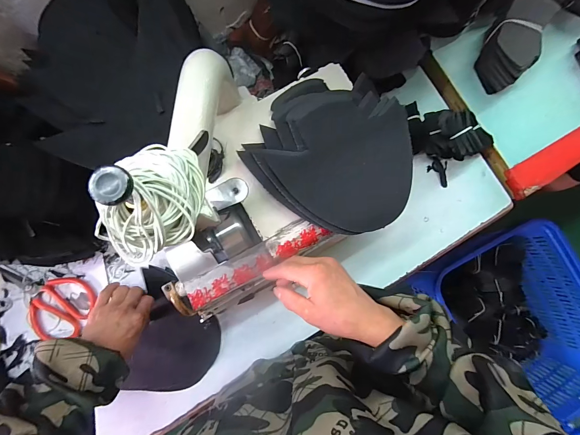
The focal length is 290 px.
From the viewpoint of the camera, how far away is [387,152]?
1.271 feet

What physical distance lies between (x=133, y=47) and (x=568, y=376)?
1712 millimetres

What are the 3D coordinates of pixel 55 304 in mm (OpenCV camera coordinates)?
(-400, 149, 493)

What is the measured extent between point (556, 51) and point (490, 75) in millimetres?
171

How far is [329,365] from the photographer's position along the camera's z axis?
334 mm

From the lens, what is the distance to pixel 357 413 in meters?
0.256

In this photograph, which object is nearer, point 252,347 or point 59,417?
point 59,417

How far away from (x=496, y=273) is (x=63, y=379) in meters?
1.350

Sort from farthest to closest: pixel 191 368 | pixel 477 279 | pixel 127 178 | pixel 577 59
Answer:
pixel 477 279 → pixel 577 59 → pixel 191 368 → pixel 127 178

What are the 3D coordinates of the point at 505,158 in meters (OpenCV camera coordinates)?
(0.413, -0.112, 0.553)

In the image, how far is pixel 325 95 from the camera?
407 mm

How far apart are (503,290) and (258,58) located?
48.78 inches

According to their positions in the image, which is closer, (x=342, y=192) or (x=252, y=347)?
(x=342, y=192)

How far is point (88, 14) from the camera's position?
313 mm

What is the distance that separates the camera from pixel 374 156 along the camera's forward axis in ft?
1.270

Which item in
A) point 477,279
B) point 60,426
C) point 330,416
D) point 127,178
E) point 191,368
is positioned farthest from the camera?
point 477,279

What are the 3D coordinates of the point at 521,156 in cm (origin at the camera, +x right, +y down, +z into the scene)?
(44.2, -11.6, 54.9)

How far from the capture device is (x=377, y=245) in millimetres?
543

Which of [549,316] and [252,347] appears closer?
[252,347]

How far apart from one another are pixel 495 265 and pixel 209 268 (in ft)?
3.912

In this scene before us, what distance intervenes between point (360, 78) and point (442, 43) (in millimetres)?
301

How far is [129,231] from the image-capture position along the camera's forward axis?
0.615ft

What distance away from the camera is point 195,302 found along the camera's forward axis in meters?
0.372
